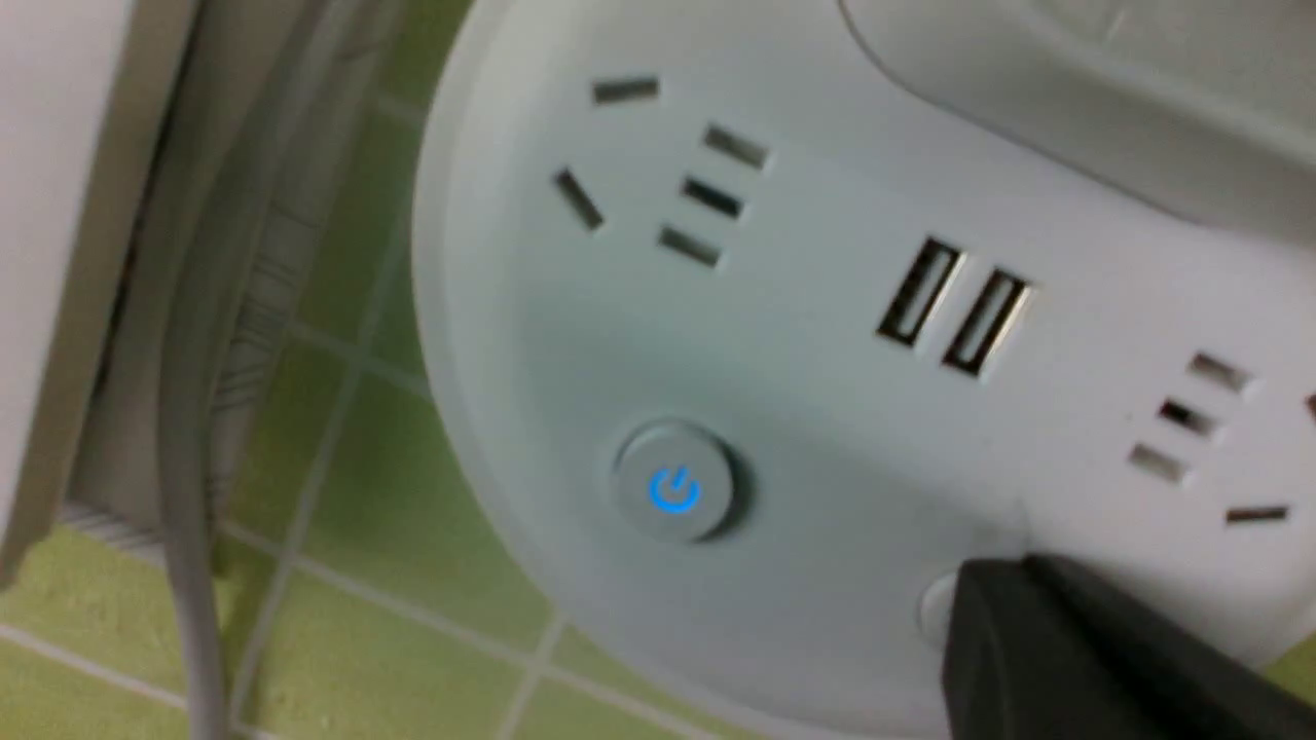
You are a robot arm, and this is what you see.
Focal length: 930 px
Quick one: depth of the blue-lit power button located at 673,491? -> 12 centimeters
